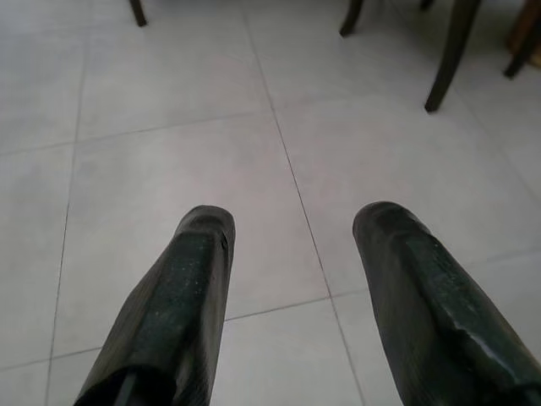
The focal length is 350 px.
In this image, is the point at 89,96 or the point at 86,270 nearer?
the point at 86,270

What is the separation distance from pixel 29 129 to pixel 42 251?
374mm

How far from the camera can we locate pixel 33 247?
0.753m

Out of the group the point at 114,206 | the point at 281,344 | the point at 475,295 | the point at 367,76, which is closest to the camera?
the point at 475,295

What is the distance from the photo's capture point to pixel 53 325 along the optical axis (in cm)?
66.6

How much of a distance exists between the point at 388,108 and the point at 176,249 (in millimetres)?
975

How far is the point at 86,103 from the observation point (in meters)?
0.958

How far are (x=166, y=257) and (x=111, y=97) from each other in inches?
41.22

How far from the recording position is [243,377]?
24.06 inches

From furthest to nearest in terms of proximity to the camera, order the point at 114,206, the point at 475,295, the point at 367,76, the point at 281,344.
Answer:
the point at 367,76, the point at 114,206, the point at 281,344, the point at 475,295

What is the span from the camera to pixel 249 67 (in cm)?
103.3

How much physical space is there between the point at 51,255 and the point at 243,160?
47.7 centimetres

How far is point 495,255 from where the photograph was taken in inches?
30.38

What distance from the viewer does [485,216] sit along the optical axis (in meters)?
0.807

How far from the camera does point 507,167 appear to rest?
86.1cm

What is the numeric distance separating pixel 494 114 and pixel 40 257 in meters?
1.180

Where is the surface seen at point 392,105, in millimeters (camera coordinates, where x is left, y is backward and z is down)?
(-330, -950, -268)

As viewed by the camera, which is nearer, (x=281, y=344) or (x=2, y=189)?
(x=281, y=344)

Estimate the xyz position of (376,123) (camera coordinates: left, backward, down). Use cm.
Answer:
(-27.6, -91.9, -21.1)

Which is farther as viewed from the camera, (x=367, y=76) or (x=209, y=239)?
(x=367, y=76)

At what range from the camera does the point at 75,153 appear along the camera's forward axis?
87.6cm

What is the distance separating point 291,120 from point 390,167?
28.7cm

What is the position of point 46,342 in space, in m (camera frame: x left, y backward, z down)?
(0.431, -0.650, 0.267)
